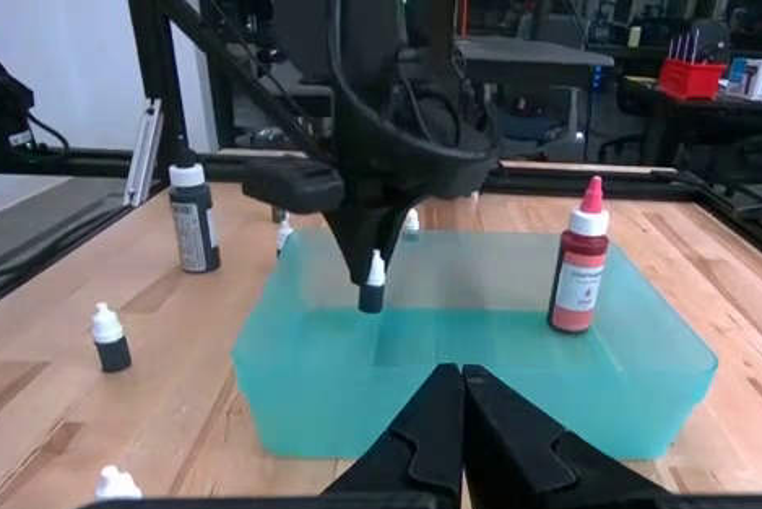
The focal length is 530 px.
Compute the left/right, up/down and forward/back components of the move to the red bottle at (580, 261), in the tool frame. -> right by 11.2 centimetres / down by 5.7 centimetres / forward by 27.4 centimetres
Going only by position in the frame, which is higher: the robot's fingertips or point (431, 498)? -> the robot's fingertips
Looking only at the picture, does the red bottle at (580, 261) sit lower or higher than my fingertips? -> higher
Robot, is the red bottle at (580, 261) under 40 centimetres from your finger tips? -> yes
